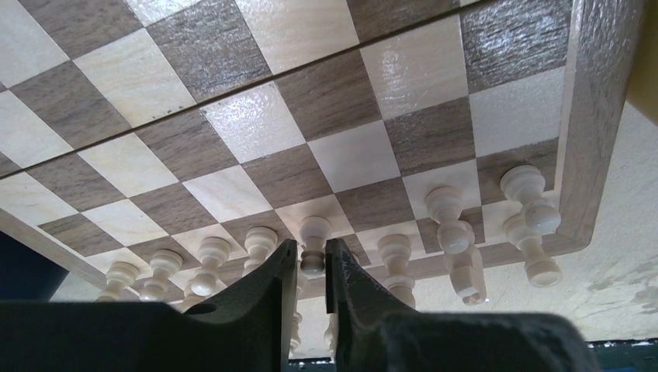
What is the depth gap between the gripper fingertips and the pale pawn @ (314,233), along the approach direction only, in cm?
1.1 centimeters

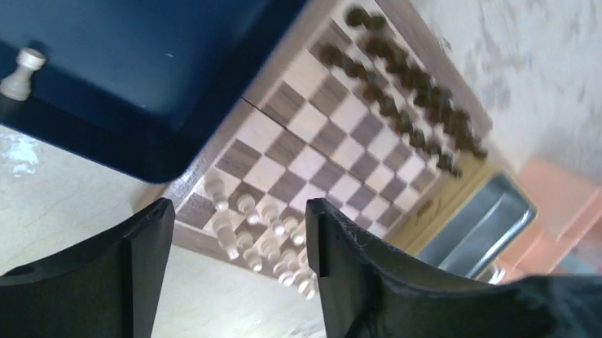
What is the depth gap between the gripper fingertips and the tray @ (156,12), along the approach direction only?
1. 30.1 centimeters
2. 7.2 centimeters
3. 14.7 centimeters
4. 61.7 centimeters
3

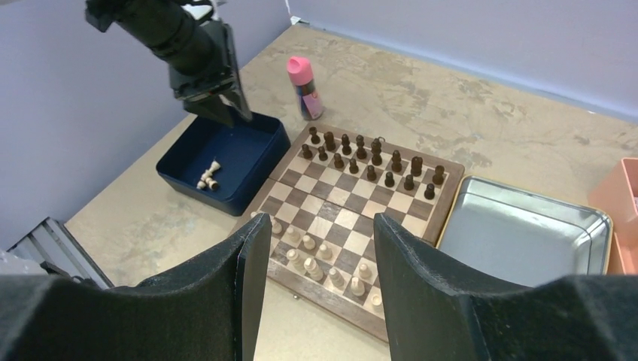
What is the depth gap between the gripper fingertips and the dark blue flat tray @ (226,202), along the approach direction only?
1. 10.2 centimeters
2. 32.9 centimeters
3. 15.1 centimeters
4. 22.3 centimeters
4

